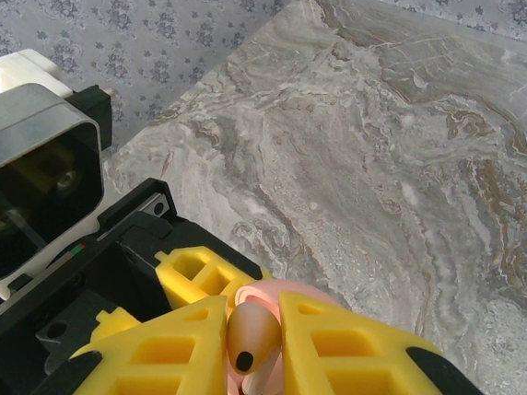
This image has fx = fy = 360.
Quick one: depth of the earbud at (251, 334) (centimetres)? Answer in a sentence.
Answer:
The z-distance from the camera to the earbud at (251, 334) is 8.2 cm.
